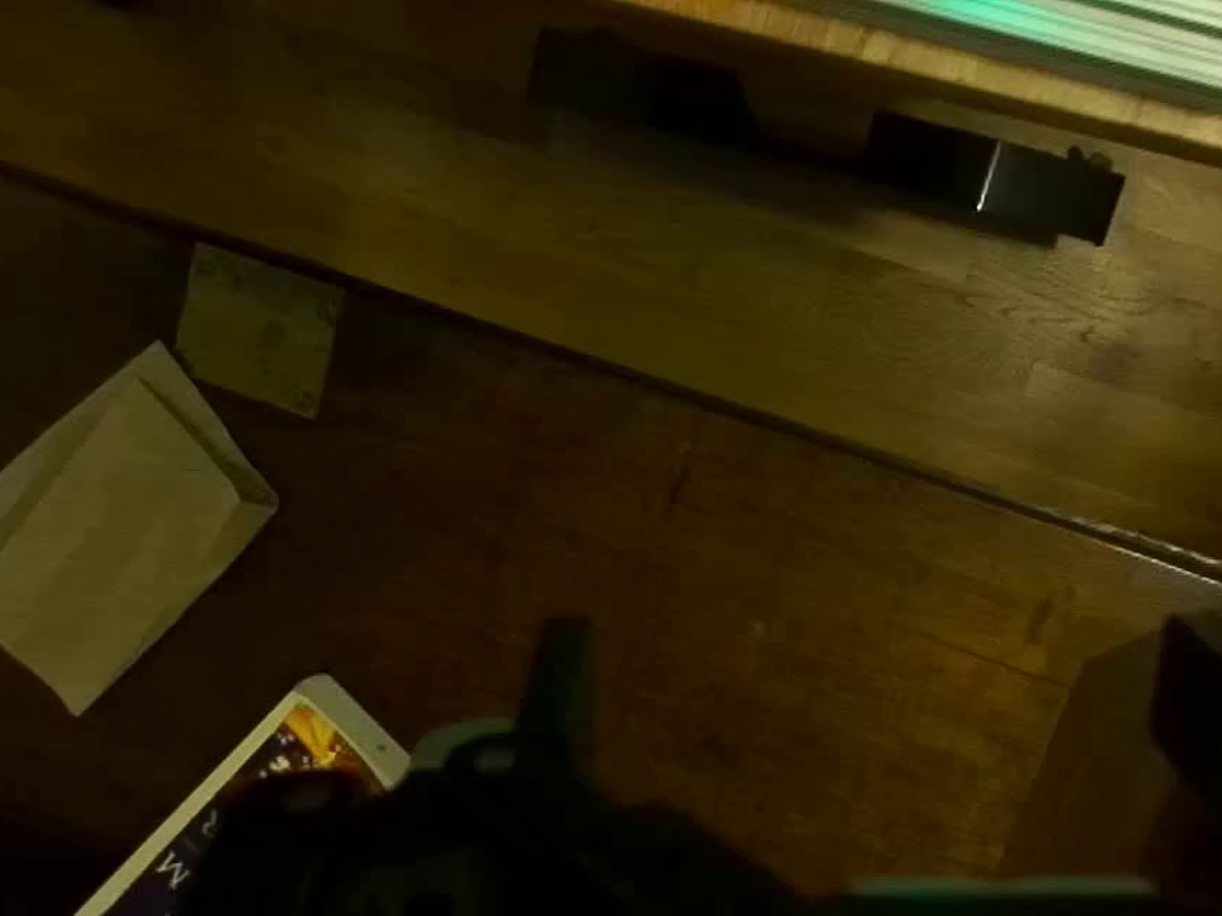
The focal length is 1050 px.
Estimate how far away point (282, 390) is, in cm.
52.4
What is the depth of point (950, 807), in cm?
51.7
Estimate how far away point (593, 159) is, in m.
1.283
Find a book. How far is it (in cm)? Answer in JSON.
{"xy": [314, 734], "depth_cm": 52.0}
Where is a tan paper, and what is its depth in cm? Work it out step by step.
Location: (116, 517)
Edge pixels: (33, 443), (179, 614)
Span in the image = sqrt((179 - 33)**2 + (614 - 443)**2) = 225 px
Physical span ~ 11.5 cm
Distance = focal length * physical span / span in the image = 1050 * 11.5 / 225 = 53.7 cm
